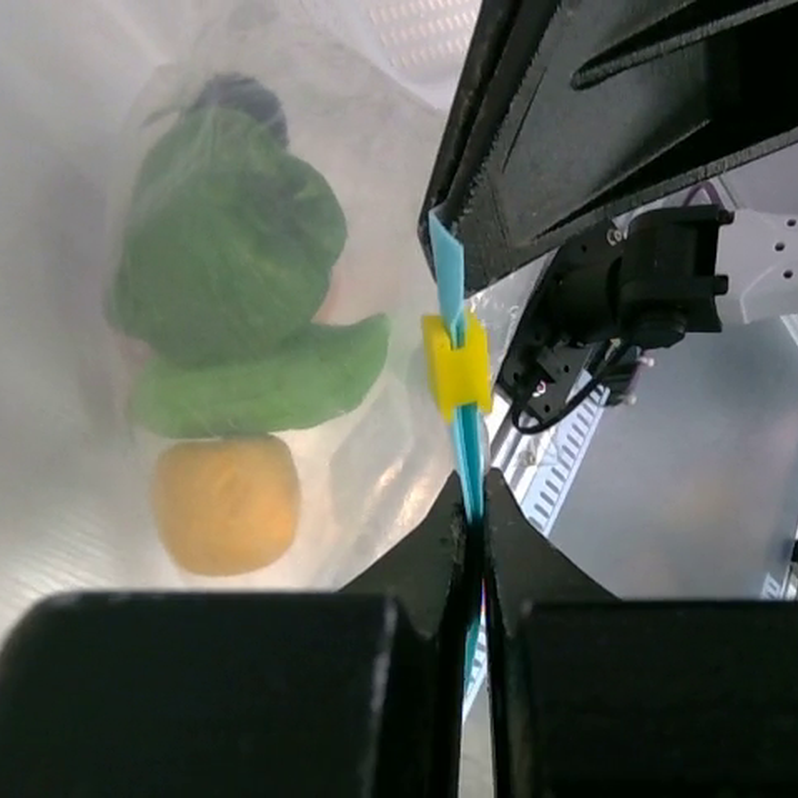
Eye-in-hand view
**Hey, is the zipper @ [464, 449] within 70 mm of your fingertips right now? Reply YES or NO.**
YES

